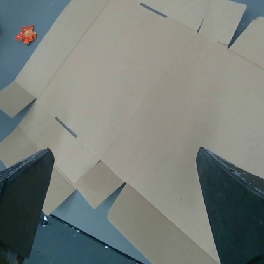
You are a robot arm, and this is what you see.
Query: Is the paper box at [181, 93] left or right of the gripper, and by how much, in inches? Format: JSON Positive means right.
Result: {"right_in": 3.3}
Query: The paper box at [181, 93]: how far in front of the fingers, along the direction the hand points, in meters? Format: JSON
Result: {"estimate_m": 0.199}
